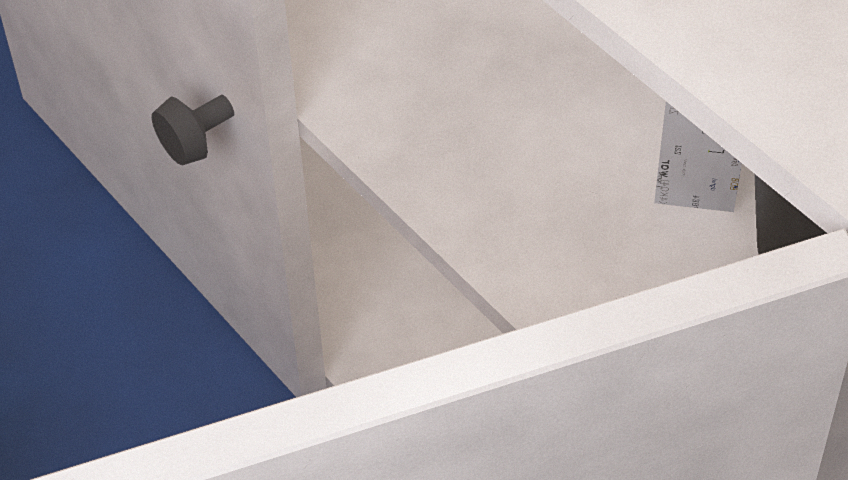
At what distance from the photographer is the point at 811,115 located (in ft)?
1.596

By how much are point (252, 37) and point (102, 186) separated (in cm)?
29.4

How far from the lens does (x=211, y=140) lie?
77.8 centimetres

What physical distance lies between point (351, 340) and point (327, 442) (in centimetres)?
45.0

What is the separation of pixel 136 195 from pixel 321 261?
0.096 meters

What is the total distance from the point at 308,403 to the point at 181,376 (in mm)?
455

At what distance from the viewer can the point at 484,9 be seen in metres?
0.765

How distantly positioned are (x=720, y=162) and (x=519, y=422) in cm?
24.9

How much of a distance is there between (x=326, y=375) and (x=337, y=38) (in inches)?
7.12

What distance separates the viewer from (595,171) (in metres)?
0.708

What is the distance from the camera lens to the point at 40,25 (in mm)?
896

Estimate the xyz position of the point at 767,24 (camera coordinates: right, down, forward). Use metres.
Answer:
(0.094, -0.059, 0.508)

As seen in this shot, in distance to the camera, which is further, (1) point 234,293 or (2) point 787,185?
(1) point 234,293

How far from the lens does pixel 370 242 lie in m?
0.914

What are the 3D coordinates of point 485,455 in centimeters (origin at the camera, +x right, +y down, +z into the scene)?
(1.5, 5.3, 45.6)

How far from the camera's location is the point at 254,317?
0.855 m

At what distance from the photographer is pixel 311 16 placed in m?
0.765

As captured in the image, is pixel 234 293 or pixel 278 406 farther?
pixel 234 293

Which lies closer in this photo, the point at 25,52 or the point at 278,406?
the point at 278,406

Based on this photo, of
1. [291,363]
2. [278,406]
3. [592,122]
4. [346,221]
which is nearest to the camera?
[278,406]

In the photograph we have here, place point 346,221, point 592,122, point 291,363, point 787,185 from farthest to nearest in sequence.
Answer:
point 346,221 > point 291,363 > point 592,122 > point 787,185

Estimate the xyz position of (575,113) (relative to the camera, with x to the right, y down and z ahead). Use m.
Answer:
(0.059, -0.049, 0.727)

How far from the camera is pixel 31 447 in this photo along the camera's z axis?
85.5 cm
